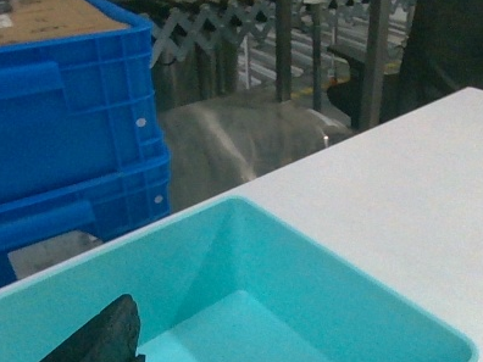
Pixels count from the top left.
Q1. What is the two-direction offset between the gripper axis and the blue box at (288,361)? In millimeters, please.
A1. 17 millimeters left and 242 millimeters down

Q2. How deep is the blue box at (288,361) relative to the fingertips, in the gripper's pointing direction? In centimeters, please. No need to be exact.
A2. 19 centimeters

